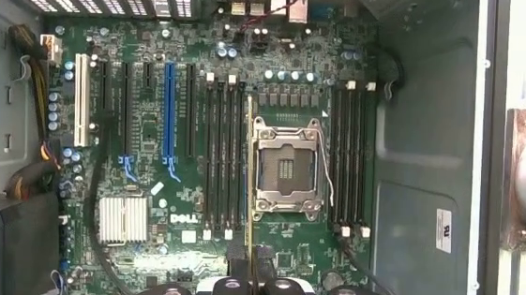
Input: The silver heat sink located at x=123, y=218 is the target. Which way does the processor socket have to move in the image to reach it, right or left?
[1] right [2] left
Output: [2] left
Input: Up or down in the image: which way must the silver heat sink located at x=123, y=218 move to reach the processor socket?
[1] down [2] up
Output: [2] up
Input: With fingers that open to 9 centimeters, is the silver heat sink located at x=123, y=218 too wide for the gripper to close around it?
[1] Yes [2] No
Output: [2] No
